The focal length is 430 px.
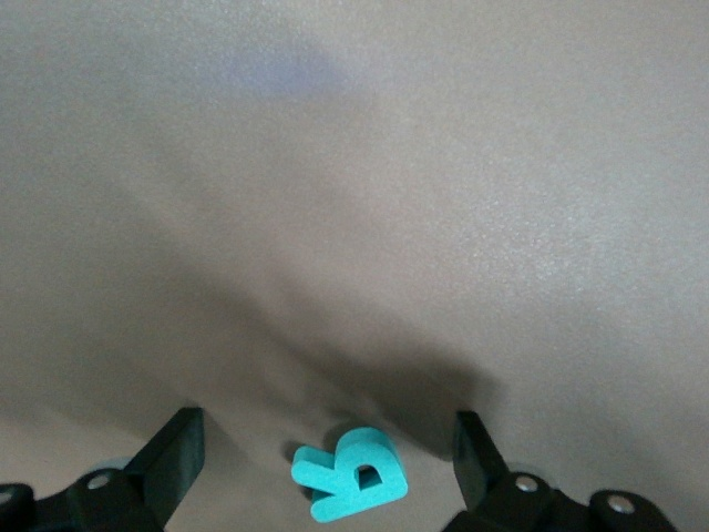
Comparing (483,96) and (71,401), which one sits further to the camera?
(71,401)

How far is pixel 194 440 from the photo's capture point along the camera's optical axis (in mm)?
141

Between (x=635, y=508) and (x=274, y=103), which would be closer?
(x=635, y=508)

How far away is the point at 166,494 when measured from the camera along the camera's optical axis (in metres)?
0.121

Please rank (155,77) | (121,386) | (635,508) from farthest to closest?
(121,386), (155,77), (635,508)

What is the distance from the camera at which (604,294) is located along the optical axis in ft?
0.431

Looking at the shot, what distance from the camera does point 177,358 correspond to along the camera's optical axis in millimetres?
135

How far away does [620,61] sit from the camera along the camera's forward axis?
0.380 feet

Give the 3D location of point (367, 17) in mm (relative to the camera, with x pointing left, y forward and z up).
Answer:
(-2, 113, 67)

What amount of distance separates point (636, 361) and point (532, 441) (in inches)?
1.67

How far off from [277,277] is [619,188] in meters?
0.104

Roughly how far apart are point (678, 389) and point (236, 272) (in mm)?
147

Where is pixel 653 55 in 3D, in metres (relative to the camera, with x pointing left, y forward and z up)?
(-0.080, 0.116, 0.058)

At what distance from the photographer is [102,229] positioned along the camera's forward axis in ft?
0.412

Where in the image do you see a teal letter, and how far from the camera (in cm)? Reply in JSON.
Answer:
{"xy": [351, 474], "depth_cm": 13.8}

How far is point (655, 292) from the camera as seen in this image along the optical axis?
0.131 metres

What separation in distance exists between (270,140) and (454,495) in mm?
132

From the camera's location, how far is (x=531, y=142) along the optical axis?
0.121 meters
